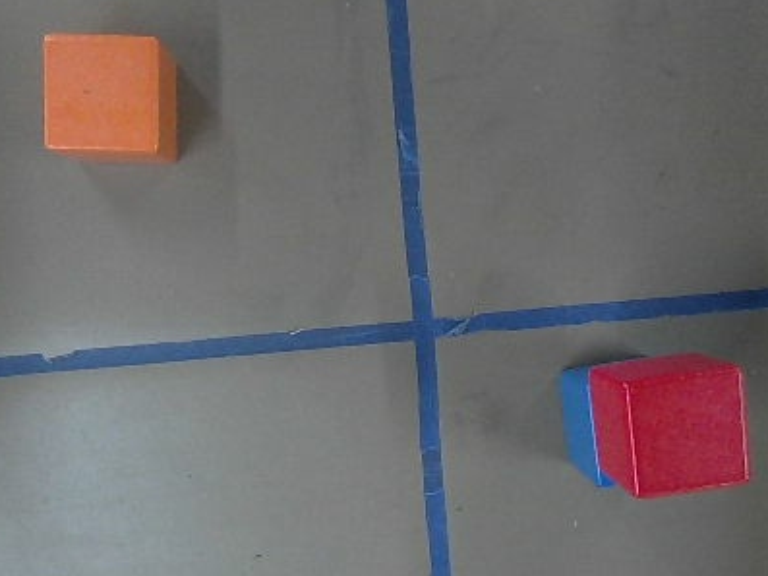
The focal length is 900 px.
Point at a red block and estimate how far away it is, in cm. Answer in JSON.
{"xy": [670, 414], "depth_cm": 36.0}
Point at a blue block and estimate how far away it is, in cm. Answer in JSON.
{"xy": [575, 381], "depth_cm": 42.9}
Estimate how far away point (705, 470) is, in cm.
36.3
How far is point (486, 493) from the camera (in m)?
0.462
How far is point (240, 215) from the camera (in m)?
0.441
